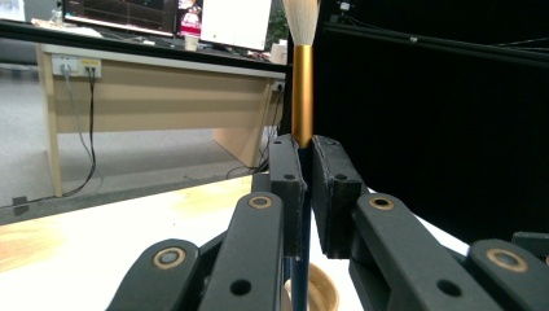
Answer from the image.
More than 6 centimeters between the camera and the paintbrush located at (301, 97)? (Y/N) Y
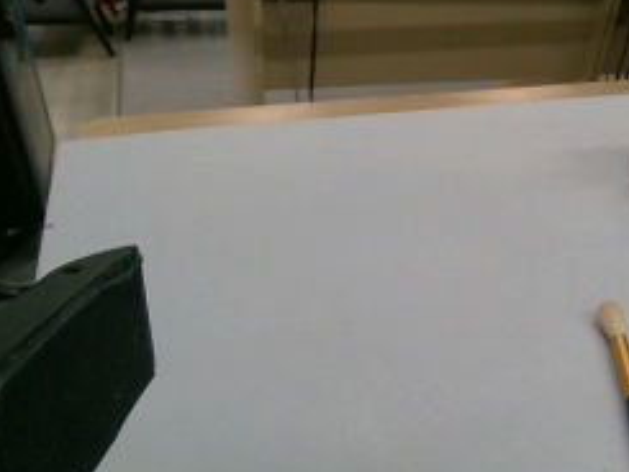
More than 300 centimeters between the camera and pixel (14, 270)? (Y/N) N
